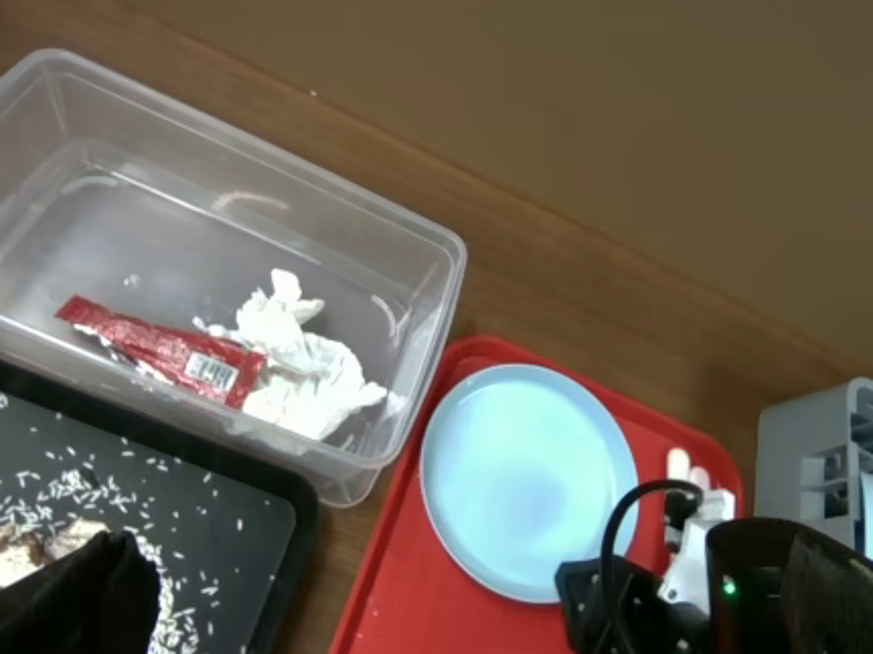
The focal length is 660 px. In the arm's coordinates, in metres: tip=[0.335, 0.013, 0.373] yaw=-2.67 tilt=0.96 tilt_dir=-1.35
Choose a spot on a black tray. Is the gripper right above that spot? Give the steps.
Black tray: at (233, 517)
Spot straight below the gripper: (266, 636)
Offset right in the picture ≈ -0.031 m
Offset up in the picture ≈ 0.073 m
Picture right, in the arm's axes = (cos(yaw), sin(yaw)) = (cos(-2.67), sin(-2.67)) = (-0.891, -0.454)
Picture up, in the arm's axes = (-sin(yaw), cos(yaw)) = (0.454, -0.891)
Move = offset right × picture right + offset up × picture up = -0.031 × (-0.891, -0.454) + 0.073 × (0.454, -0.891) = (0.061, -0.051) m
Goal = tip + move = (0.335, 0.013) + (0.061, -0.051) = (0.396, -0.038) m
Length of the move = √(0.061² + (-0.051)²) = 0.080 m
Lined up (within 0.02 m)? 0.080 ≥ 0.02, so no
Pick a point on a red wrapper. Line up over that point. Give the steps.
Red wrapper: at (207, 363)
Spot straight below the gripper: (266, 636)
Offset right in the picture ≈ -0.064 m
Offset up in the picture ≈ 0.167 m
Picture right, in the arm's axes = (cos(yaw), sin(yaw)) = (cos(-2.67), sin(-2.67)) = (-0.891, -0.454)
Picture up, in the arm's axes = (-sin(yaw), cos(yaw)) = (0.454, -0.891)
Move = offset right × picture right + offset up × picture up = -0.064 × (-0.891, -0.454) + 0.167 × (0.454, -0.891) = (0.133, -0.120) m
Goal = tip + move = (0.335, 0.013) + (0.133, -0.120) = (0.468, -0.107) m
Length of the move = √(0.133² + (-0.120)²) = 0.179 m
Lined up before the move (within 0.02 m)? 0.179 ≥ 0.02, so no
